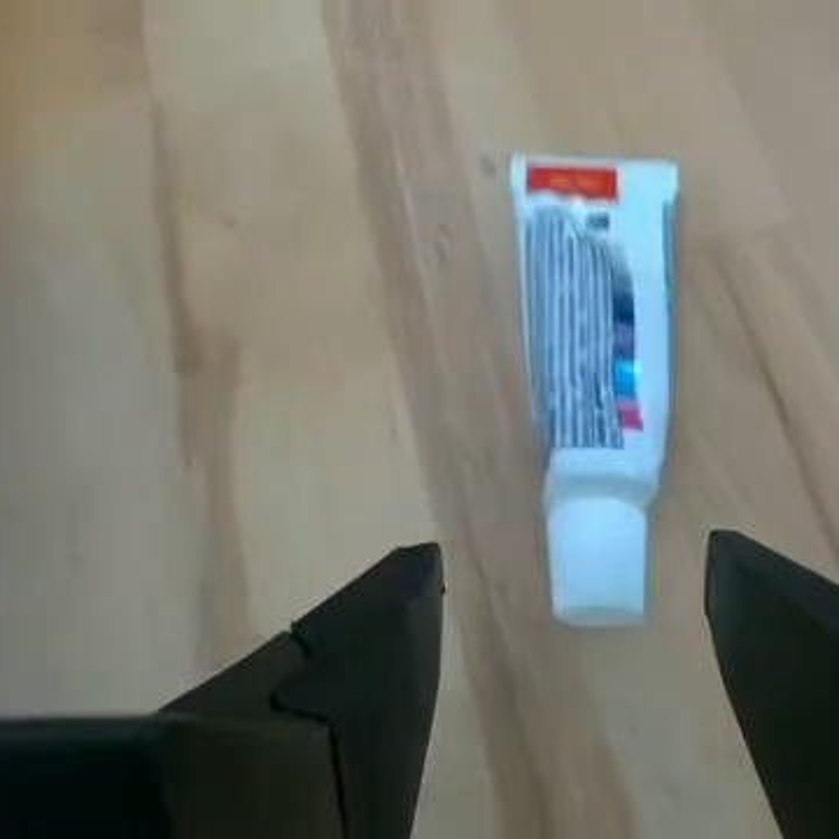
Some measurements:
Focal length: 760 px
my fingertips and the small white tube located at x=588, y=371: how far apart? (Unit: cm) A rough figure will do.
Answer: About 4 cm.
